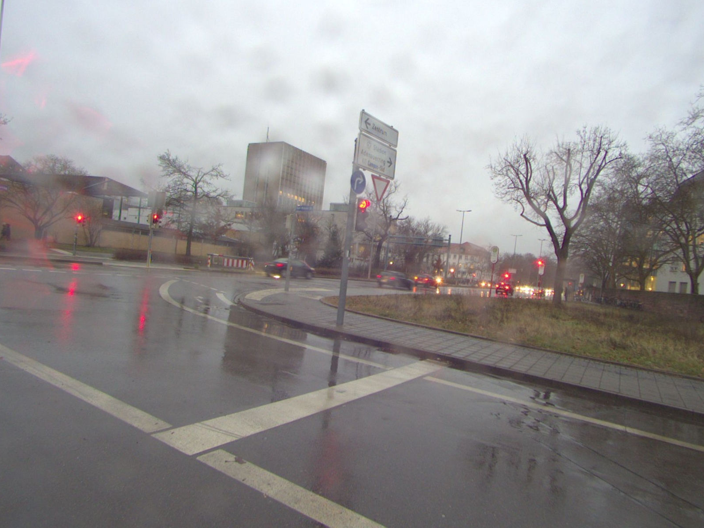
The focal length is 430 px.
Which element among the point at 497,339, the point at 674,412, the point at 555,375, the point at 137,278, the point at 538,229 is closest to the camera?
the point at 674,412

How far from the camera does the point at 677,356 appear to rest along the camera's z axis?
10397 millimetres

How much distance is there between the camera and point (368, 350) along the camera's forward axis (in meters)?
8.94

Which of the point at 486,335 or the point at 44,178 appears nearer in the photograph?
the point at 486,335

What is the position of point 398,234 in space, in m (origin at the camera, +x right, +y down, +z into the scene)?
(7.88, -4.75, 73.01)

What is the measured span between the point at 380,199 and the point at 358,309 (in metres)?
3.92

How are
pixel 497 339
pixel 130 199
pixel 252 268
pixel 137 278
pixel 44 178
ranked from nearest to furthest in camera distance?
pixel 497 339
pixel 137 278
pixel 252 268
pixel 44 178
pixel 130 199

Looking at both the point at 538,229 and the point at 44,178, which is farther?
the point at 44,178

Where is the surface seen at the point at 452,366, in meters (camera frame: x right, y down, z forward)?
(1.95, 1.92, 8.39)

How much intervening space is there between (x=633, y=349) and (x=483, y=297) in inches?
445

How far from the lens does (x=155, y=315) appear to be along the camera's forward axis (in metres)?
9.73

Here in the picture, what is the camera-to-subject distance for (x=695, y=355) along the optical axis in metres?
10.5

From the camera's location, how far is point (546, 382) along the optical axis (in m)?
7.61

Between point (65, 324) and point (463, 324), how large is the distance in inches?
378

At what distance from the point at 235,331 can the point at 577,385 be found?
260 inches

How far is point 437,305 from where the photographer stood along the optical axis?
56.8 ft

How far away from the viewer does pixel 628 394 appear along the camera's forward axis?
7.12 metres

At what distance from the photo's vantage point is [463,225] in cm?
7252

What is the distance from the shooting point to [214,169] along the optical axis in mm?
54799

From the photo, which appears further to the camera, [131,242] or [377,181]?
[131,242]

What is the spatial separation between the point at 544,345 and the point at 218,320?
7.88m

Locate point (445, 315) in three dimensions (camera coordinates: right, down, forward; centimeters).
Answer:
(292, 155, 1352)

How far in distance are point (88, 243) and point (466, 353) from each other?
166 feet
